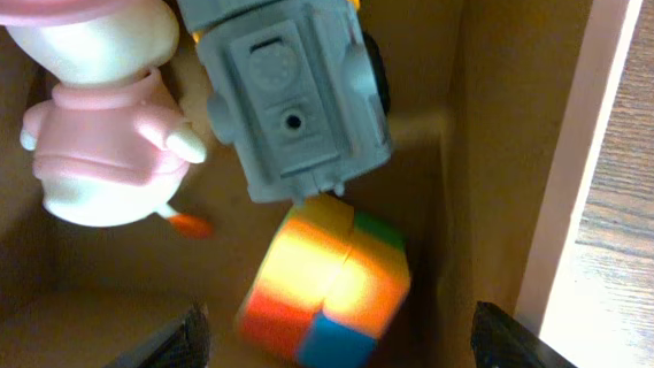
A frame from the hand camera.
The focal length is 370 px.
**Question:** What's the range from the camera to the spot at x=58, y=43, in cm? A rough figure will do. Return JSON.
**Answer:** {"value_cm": 12}

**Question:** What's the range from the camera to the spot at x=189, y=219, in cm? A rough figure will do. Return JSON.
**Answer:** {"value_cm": 18}

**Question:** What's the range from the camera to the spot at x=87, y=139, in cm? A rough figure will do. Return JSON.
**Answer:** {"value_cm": 13}

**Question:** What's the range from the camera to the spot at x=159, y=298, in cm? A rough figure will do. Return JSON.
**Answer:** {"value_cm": 19}

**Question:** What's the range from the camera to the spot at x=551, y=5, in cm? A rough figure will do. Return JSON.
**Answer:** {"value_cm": 9}

